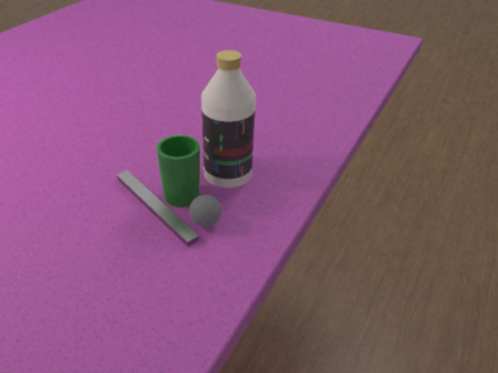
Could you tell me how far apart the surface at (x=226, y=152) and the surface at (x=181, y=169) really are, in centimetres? 7 centimeters.
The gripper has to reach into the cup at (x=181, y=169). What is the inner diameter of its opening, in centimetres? 5 centimeters.
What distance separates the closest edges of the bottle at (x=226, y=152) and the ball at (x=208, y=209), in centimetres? 5 centimeters.
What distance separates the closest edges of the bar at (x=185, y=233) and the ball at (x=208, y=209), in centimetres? 1 centimeter.
